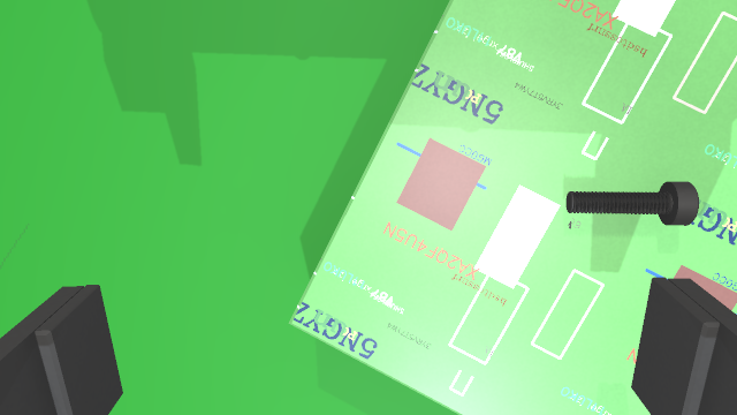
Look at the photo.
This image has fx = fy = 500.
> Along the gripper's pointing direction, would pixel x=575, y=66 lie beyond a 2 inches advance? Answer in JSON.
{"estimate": false}
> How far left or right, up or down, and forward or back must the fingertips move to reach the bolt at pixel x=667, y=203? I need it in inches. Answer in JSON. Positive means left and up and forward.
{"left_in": -2.4, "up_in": 0.7, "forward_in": 0.9}
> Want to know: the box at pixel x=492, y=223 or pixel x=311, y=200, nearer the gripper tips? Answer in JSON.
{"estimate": "box at pixel x=492, y=223"}
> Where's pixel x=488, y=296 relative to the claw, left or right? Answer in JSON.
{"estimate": "right"}
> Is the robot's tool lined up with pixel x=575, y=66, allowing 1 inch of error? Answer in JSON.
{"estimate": false}
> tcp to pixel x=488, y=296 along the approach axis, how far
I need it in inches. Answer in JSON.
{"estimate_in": 1.1}
